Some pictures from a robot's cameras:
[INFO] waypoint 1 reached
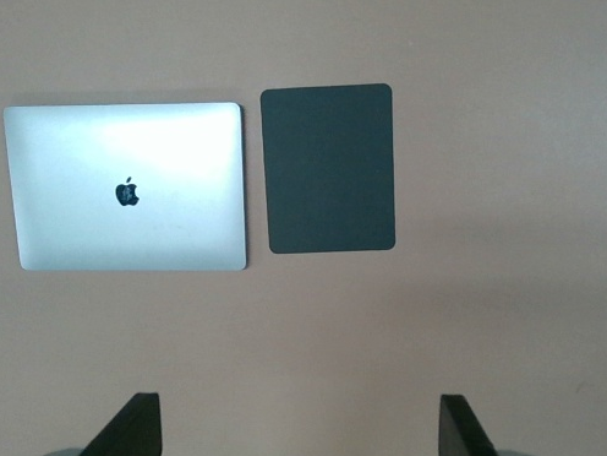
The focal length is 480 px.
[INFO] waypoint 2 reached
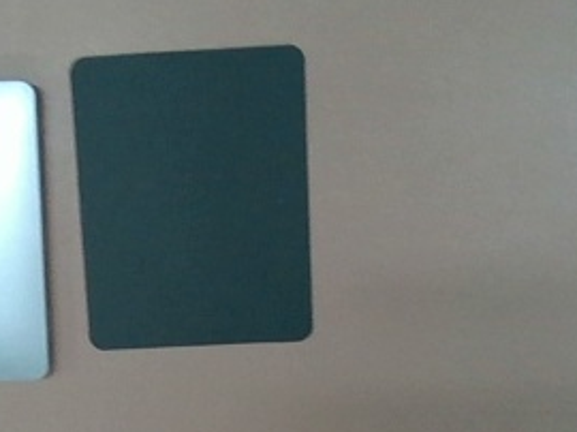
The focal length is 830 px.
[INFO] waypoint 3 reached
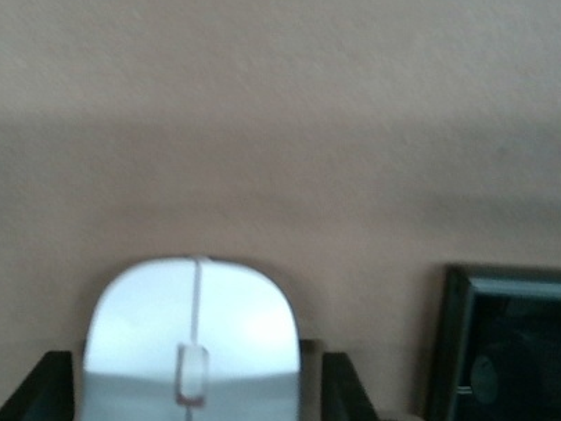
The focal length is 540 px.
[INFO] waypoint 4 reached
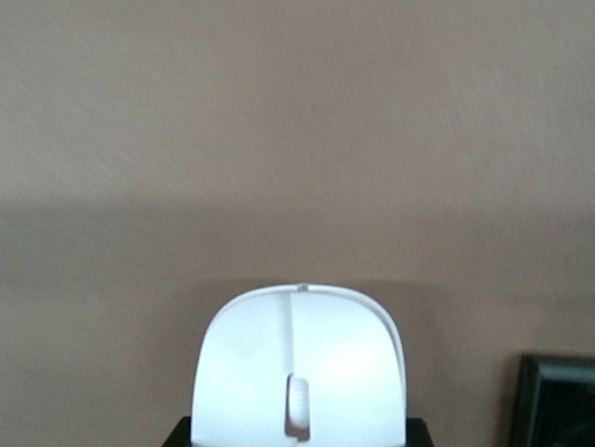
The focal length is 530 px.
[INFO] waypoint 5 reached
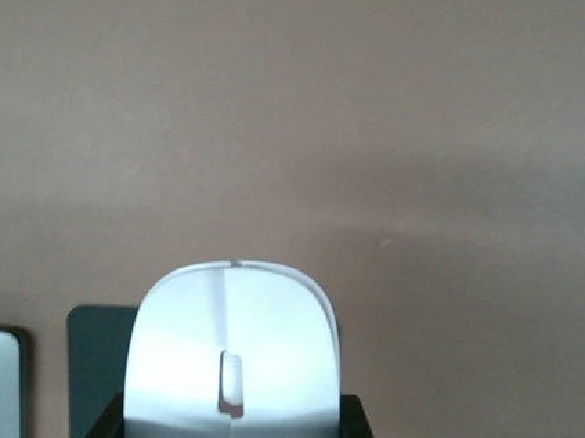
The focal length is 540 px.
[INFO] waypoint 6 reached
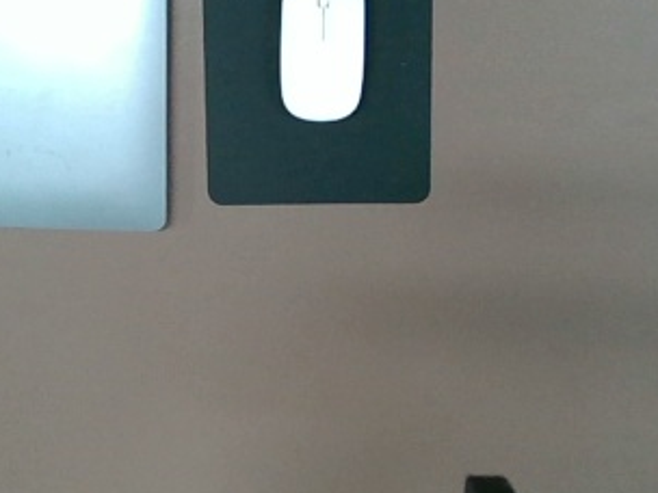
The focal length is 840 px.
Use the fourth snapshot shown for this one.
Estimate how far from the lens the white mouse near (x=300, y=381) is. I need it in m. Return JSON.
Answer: {"answer_m": 0.140}
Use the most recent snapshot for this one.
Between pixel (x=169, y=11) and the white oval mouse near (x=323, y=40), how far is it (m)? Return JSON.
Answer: {"answer_m": 0.113}
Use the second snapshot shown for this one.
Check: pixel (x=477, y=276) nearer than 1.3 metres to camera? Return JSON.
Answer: {"answer": true}
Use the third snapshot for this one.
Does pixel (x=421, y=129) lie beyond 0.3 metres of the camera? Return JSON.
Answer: {"answer": false}
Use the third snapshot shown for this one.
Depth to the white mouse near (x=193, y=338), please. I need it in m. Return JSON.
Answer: {"answer_m": 0.133}
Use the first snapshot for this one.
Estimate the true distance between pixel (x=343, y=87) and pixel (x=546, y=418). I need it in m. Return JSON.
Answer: {"answer_m": 0.523}
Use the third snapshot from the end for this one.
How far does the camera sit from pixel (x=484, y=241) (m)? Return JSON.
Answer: {"answer_m": 0.170}
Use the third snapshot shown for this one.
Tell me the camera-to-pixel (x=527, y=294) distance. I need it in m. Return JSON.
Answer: {"answer_m": 0.145}
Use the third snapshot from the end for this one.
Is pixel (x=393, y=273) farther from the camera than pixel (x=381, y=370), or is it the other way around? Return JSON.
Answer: {"answer": "pixel (x=393, y=273)"}
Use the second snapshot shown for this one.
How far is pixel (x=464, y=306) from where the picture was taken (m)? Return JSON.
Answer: {"answer_m": 0.616}
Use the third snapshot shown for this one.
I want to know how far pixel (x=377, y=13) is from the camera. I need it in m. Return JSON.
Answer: {"answer_m": 0.141}
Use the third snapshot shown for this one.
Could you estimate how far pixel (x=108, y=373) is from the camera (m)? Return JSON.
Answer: {"answer_m": 0.132}
